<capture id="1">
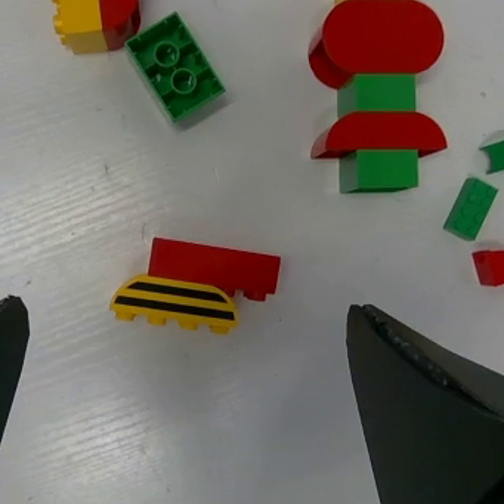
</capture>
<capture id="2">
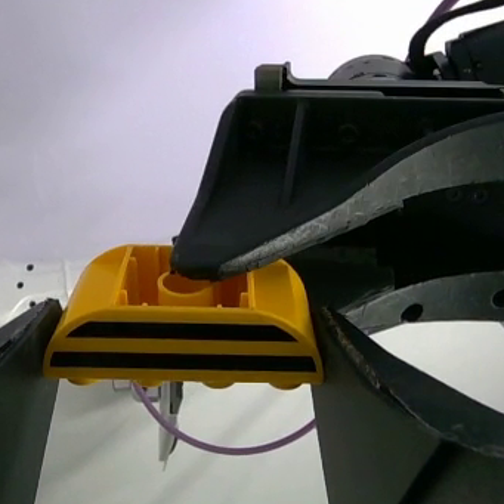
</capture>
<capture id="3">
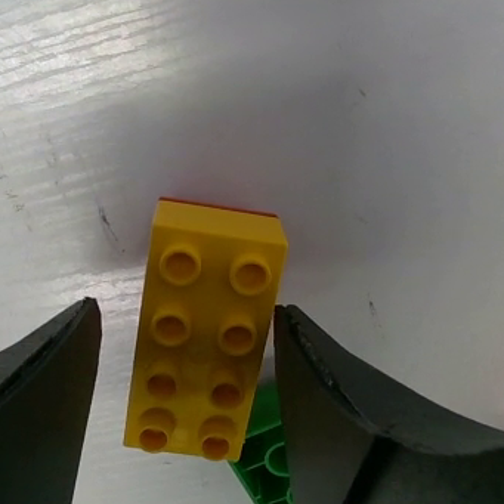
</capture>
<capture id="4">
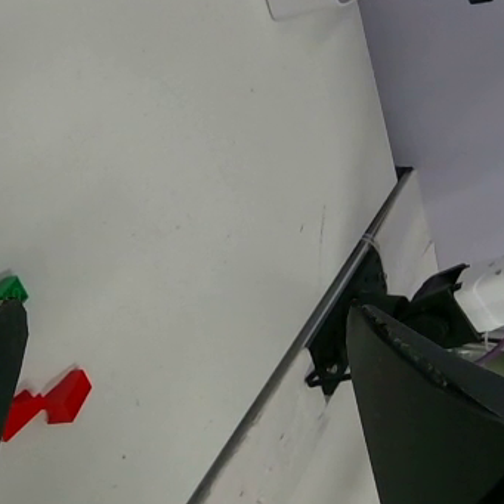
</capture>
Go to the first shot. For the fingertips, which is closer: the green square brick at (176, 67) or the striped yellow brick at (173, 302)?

the striped yellow brick

